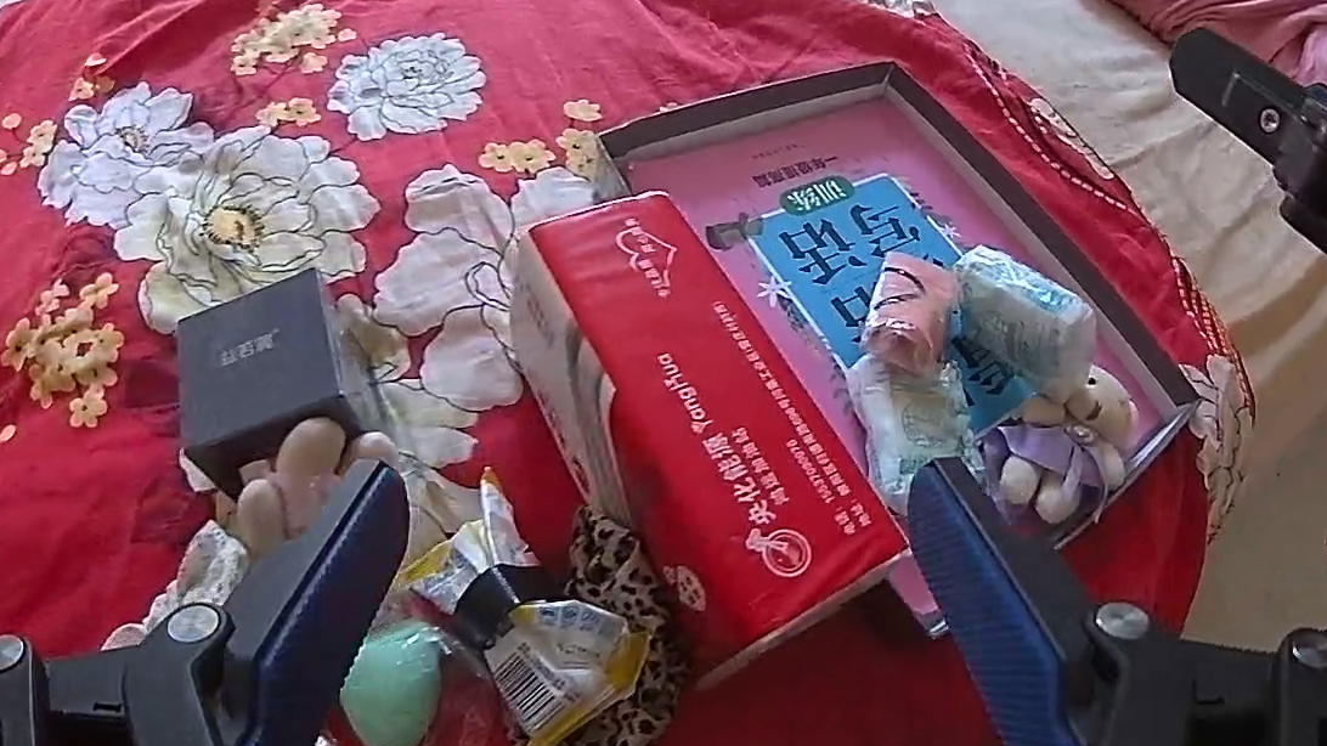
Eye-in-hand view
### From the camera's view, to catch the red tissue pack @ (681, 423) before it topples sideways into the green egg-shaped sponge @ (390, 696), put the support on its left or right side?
left

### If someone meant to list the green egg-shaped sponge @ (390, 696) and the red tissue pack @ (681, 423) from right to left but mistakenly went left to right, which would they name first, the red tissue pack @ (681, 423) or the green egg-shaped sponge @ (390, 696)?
the green egg-shaped sponge

